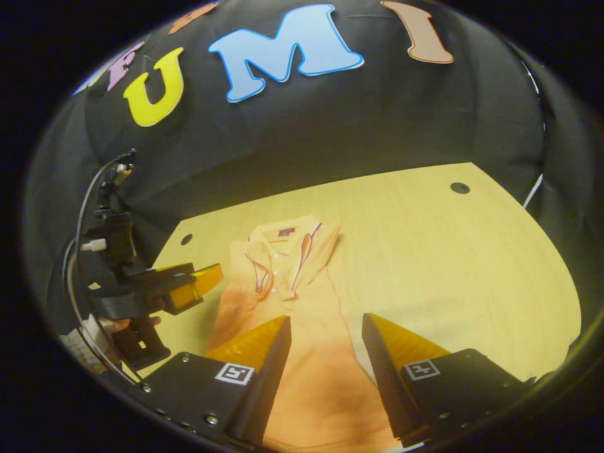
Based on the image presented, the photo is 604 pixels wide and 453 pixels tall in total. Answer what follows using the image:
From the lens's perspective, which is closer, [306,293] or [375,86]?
[306,293]

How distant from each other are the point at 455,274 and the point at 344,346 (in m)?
0.216

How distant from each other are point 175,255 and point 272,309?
0.458 m

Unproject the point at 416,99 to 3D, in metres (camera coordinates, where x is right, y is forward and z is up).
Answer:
(0.294, 0.374, 0.397)

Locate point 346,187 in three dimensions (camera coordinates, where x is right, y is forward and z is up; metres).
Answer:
(0.130, 0.580, 0.134)

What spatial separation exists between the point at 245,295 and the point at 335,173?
1.518 feet

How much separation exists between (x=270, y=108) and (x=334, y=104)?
165 mm

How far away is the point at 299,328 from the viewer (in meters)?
0.268

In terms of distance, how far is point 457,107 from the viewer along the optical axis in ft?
1.159

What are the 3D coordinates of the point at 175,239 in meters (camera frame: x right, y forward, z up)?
(-0.493, 0.670, -0.052)

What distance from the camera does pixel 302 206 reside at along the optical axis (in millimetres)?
568

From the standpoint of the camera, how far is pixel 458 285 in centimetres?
22.8

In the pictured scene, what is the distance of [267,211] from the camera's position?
1.991ft

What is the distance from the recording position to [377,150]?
1.708 feet

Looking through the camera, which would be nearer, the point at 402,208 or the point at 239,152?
the point at 402,208

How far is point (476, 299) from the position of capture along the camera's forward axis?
0.195 meters

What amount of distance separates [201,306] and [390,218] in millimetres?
471

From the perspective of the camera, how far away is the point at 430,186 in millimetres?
458

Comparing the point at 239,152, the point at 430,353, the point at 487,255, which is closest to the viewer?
the point at 430,353

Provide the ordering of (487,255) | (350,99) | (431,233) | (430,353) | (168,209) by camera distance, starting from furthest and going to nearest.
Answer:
(168,209), (350,99), (431,233), (487,255), (430,353)

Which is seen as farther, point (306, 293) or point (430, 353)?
point (306, 293)

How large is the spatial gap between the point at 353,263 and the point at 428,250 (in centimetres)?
14.3

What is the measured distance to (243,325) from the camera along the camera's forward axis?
299mm
